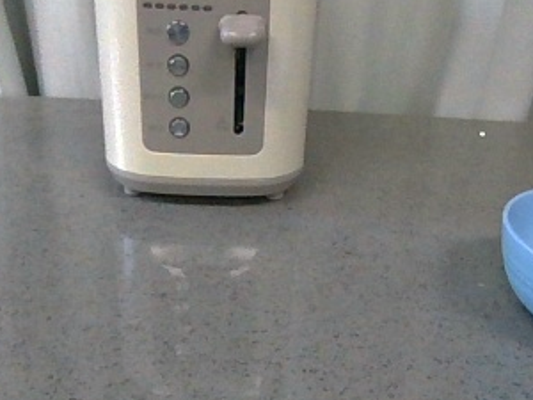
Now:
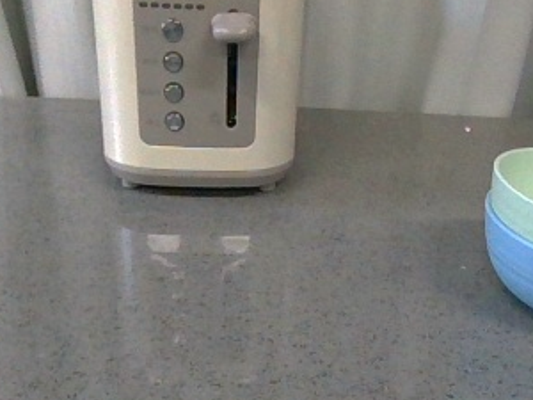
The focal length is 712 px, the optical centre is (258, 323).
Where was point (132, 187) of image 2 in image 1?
[134, 194]
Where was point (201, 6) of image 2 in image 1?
[208, 7]
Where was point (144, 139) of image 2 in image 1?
[147, 145]
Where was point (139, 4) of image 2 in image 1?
[143, 5]
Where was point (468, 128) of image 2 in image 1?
[482, 133]
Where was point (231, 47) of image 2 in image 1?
[240, 51]
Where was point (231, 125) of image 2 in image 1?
[239, 131]
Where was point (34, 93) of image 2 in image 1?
[35, 93]
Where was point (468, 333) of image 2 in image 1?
[486, 357]
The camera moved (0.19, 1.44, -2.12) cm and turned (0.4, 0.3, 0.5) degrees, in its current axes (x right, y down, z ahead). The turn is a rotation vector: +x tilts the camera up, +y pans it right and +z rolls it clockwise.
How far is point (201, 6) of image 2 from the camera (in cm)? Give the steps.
Same point in image 1: (208, 7)
Lens distortion: small
Without the rotation = (208, 7) rotated by (-0.4, -0.3, -0.5) degrees = (202, 13)
Parallax in y = 13 - 6 = 7 px, too small to triangulate
Depth by eye ≈ 47.0 cm
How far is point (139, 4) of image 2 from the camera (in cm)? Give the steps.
Same point in image 1: (143, 5)
Lens distortion: small
Without the rotation = (143, 5) rotated by (-0.4, -0.3, -0.5) degrees = (137, 12)
Parallax in y = 12 - 4 = 8 px, too small to triangulate
Depth by eye ≈ 47.0 cm
